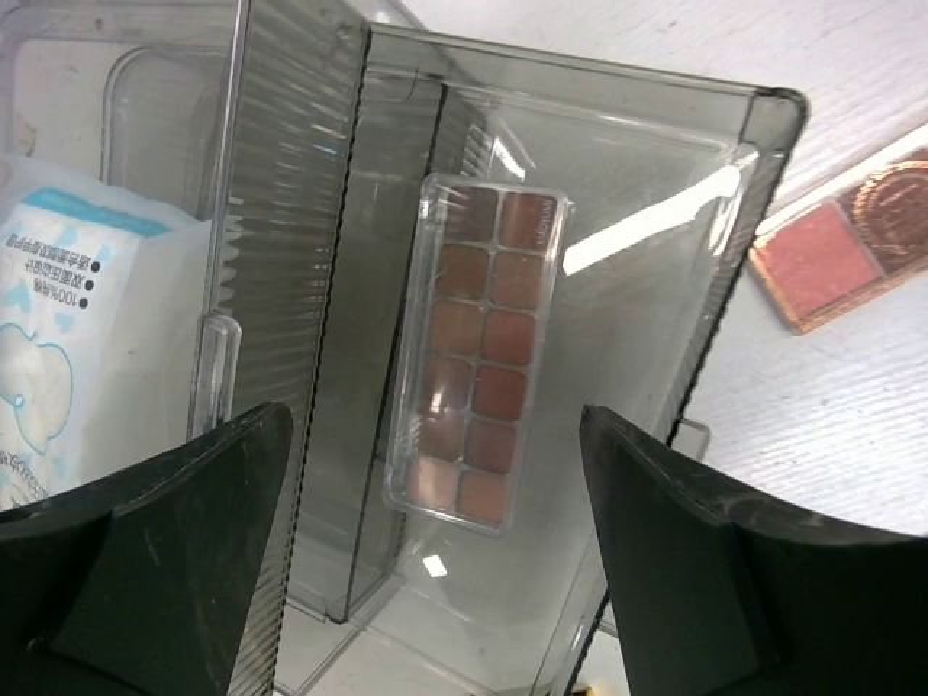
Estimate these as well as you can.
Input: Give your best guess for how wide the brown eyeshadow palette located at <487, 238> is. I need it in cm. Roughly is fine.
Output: About 5 centimetres, judging by the image.
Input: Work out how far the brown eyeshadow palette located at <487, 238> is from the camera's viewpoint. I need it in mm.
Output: The depth is 205 millimetres.
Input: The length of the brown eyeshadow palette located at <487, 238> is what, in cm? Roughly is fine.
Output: 13 centimetres.
